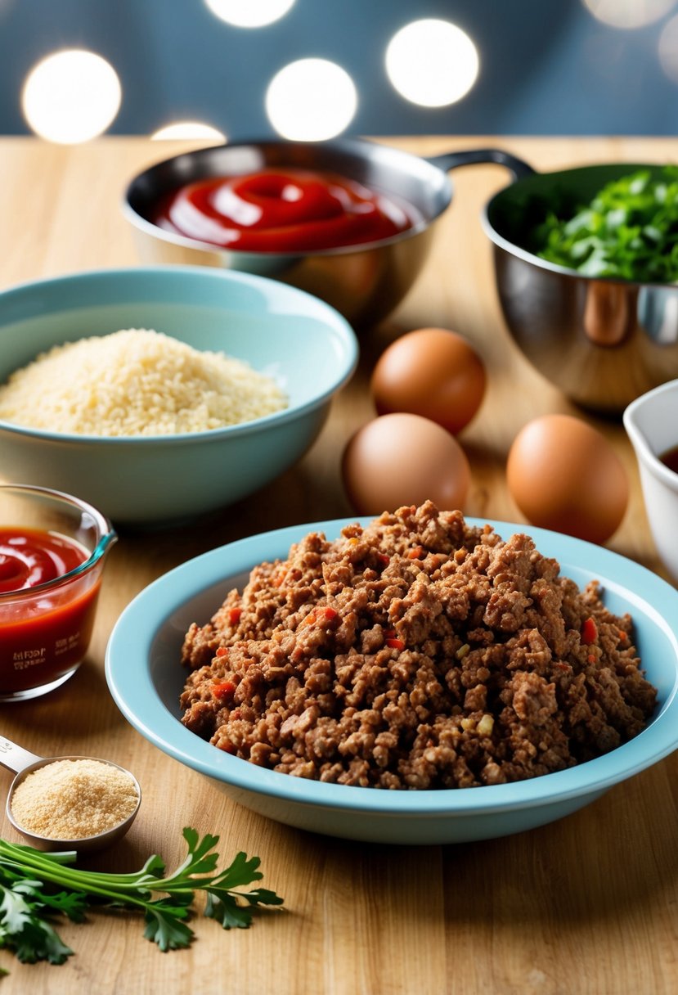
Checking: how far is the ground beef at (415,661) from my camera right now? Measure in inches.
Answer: 22.0 inches
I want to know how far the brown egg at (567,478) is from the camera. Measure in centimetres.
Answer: 68.9 centimetres
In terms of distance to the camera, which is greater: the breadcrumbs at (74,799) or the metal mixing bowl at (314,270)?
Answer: The metal mixing bowl
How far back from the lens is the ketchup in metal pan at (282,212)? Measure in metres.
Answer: 0.819 metres
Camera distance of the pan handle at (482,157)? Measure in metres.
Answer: 0.856 metres
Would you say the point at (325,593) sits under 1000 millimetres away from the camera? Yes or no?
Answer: Yes
